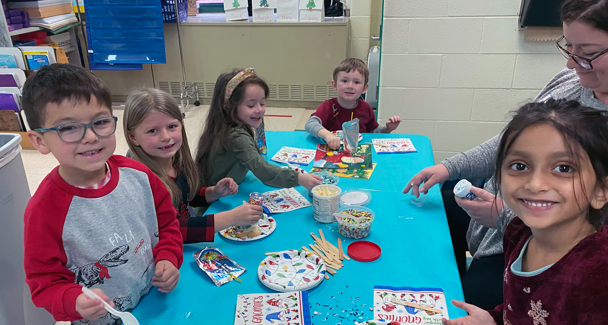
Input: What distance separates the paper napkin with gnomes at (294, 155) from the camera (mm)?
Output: 1871 millimetres
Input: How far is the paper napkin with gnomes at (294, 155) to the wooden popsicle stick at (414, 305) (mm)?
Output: 892 millimetres
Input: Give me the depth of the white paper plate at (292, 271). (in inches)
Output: 46.9 inches
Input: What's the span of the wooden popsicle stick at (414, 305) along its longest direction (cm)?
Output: 11.5 centimetres
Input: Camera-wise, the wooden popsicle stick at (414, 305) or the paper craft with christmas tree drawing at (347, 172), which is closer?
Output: the wooden popsicle stick
